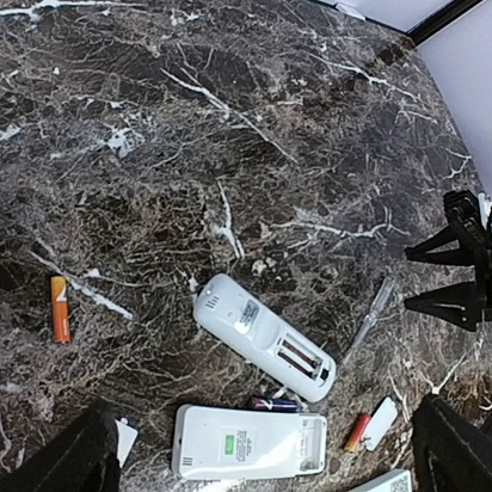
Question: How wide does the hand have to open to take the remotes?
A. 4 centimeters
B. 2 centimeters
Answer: A

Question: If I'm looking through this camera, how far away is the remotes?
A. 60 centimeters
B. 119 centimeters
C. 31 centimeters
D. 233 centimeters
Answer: C

